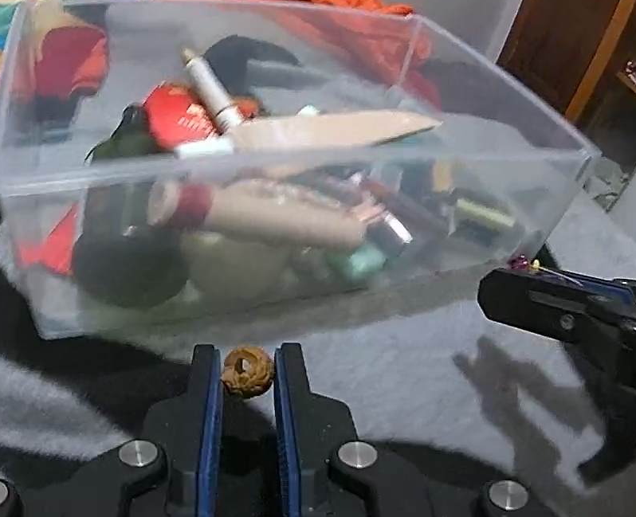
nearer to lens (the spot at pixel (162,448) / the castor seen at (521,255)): castor not found
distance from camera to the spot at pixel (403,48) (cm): 31
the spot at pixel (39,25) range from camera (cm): 20
